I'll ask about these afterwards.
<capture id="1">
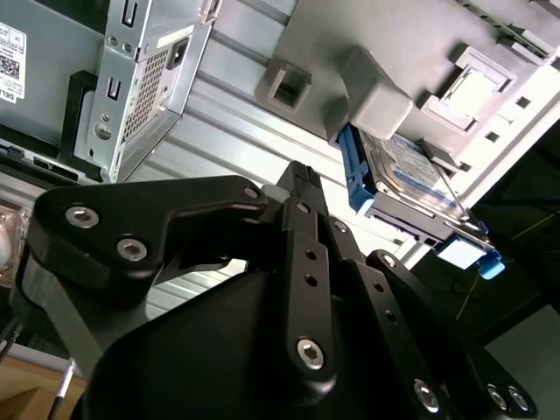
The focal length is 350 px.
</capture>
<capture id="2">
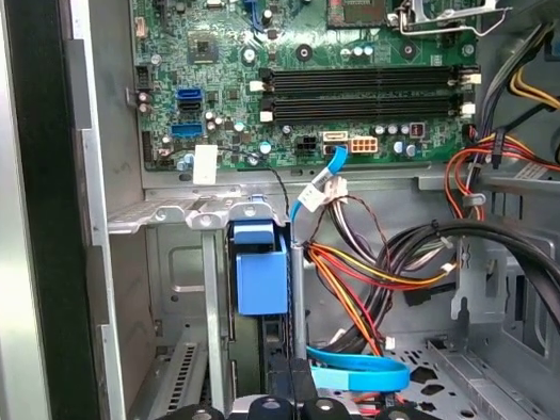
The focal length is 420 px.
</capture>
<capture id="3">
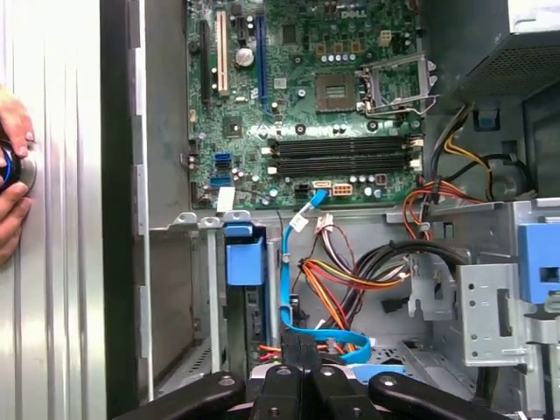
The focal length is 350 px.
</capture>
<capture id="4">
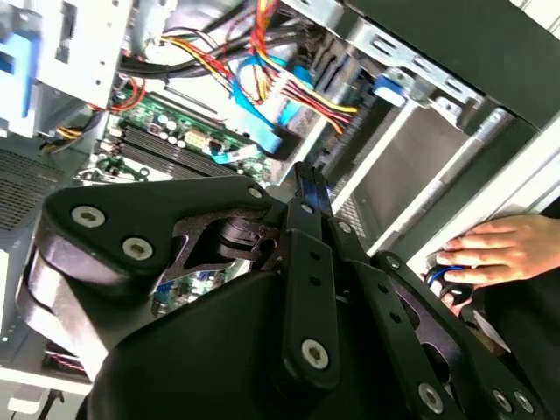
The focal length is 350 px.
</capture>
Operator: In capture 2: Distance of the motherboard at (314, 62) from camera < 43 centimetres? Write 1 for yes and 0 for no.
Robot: 1
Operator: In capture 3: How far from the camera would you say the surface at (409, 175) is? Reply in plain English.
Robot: Measured from the camera, the surface at (409, 175) is 35.5 centimetres away.
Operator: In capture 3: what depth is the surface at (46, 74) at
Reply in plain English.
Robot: Relative to the camera, the surface at (46, 74) sits at a depth of 40.3 centimetres.
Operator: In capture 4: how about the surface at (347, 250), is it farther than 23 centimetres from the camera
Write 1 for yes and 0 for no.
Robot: 0
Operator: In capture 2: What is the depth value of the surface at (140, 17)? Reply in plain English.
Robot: The z-distance from the camera to the surface at (140, 17) is 28.5 centimetres.
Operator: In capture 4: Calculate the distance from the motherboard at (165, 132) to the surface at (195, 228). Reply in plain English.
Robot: Measured in 3D, the distance from the motherboard at (165, 132) to the surface at (195, 228) is 27.6 centimetres.
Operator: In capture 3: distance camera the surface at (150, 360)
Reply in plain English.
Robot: The surface at (150, 360) lies at roughly 21.4 centimetres from the camera.
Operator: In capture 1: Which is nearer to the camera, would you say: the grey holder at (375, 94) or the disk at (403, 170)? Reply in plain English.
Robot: For the grey holder at (375, 94) versus the disk at (403, 170), closer to the camera is the grey holder.
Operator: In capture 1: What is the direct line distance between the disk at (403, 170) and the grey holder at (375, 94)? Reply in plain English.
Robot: A string stretched from the disk at (403, 170) to the grey holder at (375, 94) would measure 8.7 centimetres.
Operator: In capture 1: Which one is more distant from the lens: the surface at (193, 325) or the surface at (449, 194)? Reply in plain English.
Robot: Comparing the surface at (193, 325) with the surface at (449, 194), the object at greater depth is the surface at (449, 194).
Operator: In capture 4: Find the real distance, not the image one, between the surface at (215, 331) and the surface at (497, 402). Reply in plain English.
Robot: The distance of the surface at (215, 331) from the surface at (497, 402) is about 6.7 centimetres.
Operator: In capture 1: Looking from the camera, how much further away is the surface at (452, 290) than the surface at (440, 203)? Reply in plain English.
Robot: Behind the surface at (440, 203), at a greater camera distance, sits the surface at (452, 290), by 133.3 centimetres.
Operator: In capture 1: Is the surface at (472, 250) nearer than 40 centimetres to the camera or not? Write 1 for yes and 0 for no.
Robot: 1
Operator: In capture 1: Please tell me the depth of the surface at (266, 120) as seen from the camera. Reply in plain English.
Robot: The distance from the camera to the surface at (266, 120) is 36.0 centimetres.
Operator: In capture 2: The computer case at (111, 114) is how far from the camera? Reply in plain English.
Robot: Looking through the camera, the computer case at (111, 114) is about 24.9 centimetres away.
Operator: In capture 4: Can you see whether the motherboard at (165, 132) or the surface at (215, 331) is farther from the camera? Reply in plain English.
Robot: Comparing how far the motherboard at (165, 132) and the surface at (215, 331) are from the camera, the farther is the motherboard at (165, 132).
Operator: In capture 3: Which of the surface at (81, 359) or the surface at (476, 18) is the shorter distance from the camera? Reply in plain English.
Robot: Of the surface at (81, 359) and the surface at (476, 18), the lower depth value goes to the surface at (476, 18).
